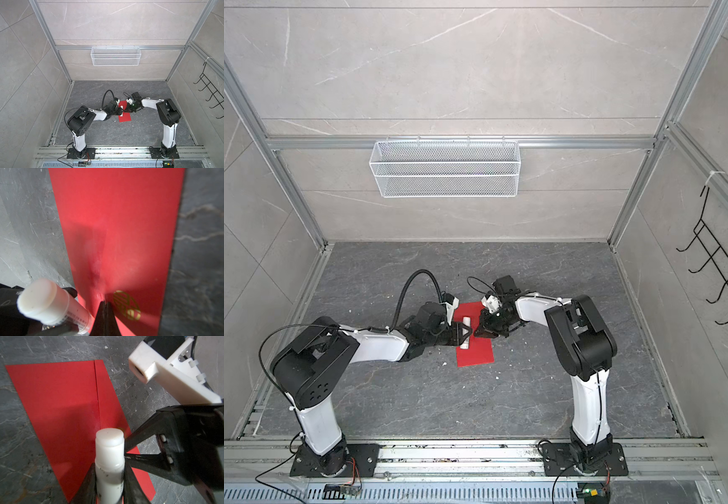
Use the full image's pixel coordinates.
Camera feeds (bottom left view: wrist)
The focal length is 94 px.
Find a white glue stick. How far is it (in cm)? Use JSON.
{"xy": [109, 447], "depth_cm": 6.5}
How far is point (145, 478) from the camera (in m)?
0.151
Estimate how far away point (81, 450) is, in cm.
10.7
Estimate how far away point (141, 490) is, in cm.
6.6
